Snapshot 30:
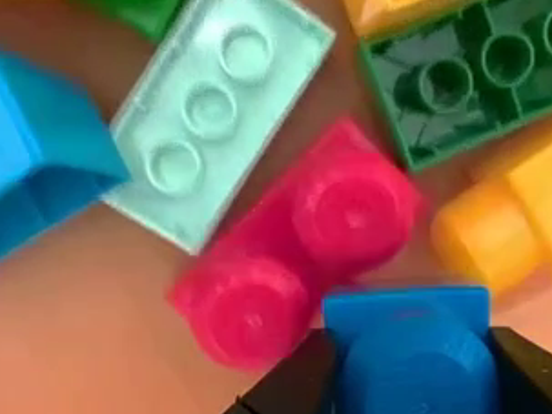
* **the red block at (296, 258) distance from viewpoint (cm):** 13.7
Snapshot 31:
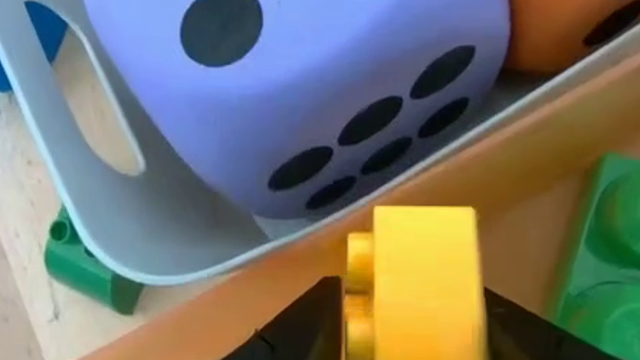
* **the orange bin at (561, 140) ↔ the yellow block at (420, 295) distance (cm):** 6.4
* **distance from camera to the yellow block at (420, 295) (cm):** 7.6
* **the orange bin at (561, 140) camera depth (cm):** 11.3
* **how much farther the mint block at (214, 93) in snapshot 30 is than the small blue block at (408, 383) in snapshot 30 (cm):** 5.6
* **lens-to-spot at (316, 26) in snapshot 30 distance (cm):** 13.8
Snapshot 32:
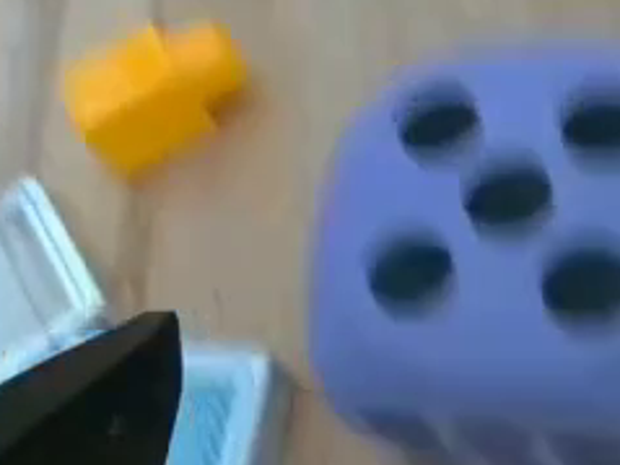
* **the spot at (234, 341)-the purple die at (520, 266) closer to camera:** purple die at (520, 266)
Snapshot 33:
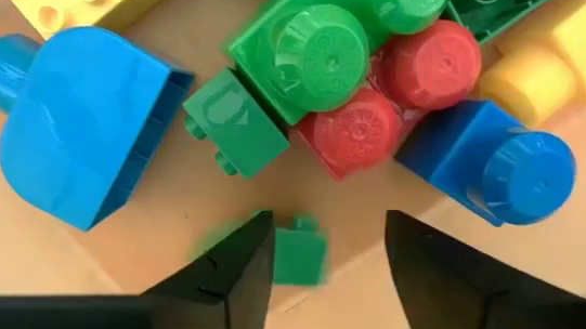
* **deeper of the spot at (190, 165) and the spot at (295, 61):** spot at (190, 165)
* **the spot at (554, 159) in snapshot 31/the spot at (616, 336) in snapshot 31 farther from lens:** spot at (554, 159) in snapshot 31
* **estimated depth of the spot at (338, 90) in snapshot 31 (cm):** 8.8
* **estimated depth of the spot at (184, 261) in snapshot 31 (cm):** 10.0
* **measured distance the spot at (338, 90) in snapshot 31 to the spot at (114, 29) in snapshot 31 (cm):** 4.9
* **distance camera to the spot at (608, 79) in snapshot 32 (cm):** 15.9
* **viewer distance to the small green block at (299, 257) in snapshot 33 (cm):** 13.7
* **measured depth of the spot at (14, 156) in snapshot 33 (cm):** 10.6
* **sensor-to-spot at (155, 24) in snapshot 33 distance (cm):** 13.5
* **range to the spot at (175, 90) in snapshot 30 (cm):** 14.3
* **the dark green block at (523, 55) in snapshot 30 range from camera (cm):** 13.4
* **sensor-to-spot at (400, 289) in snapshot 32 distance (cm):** 15.6
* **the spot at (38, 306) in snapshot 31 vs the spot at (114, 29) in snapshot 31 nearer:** spot at (114, 29) in snapshot 31
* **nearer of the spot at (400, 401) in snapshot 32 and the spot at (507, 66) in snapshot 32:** spot at (400, 401) in snapshot 32
